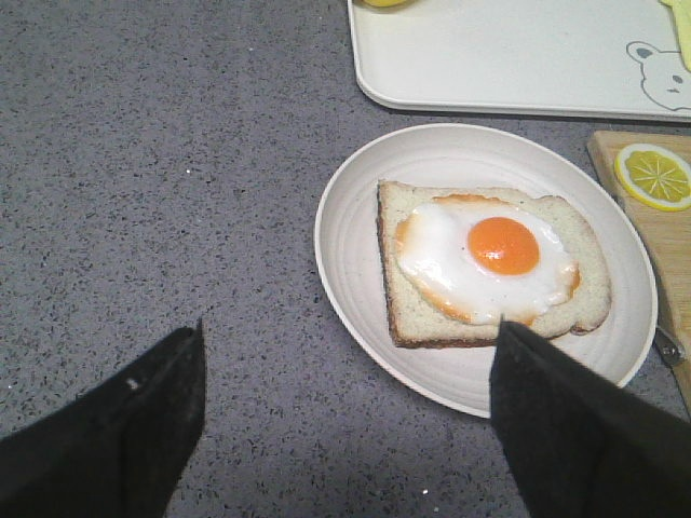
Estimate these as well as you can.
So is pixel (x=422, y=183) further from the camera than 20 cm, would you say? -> Yep
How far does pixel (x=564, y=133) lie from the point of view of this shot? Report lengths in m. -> 0.41
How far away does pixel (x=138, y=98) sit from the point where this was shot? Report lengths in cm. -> 37
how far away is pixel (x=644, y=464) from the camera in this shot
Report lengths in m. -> 0.07
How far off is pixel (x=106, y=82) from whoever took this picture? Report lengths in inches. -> 15
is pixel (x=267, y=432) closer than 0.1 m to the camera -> Nope
